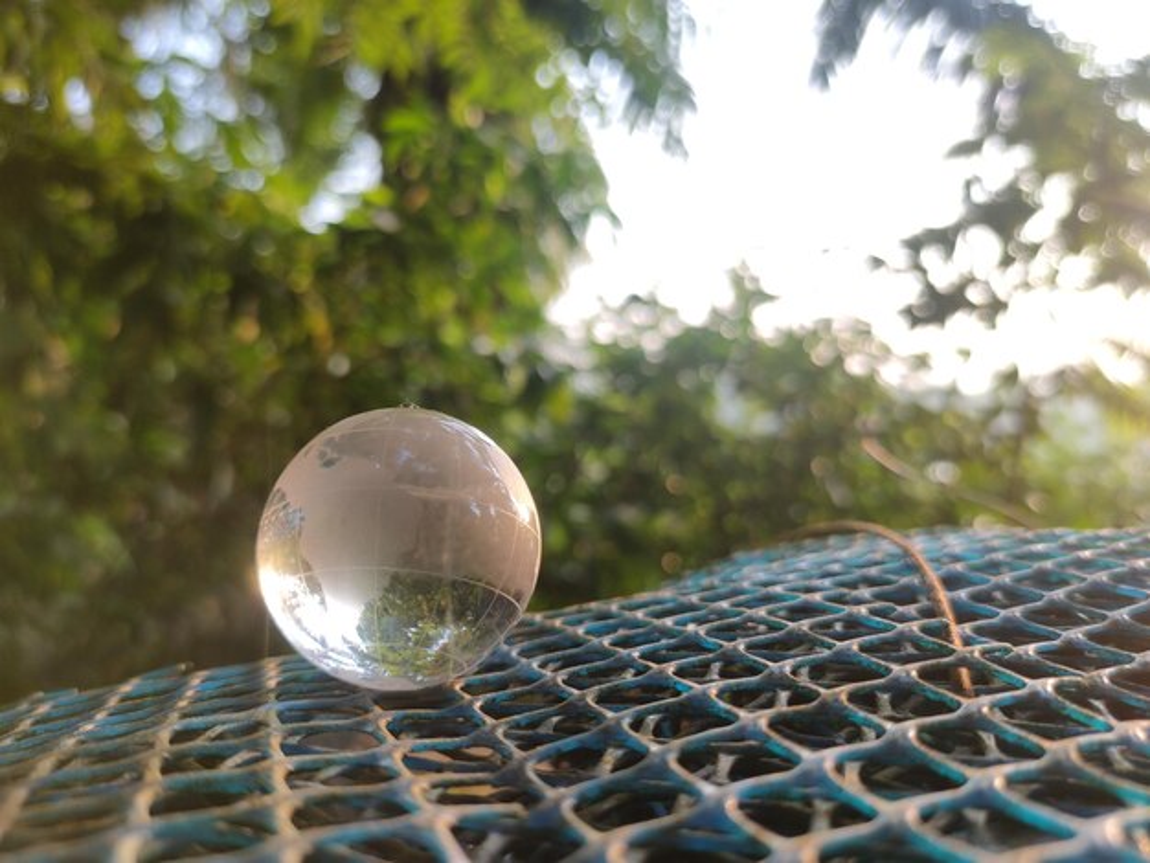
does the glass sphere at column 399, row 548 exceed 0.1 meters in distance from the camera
Yep.
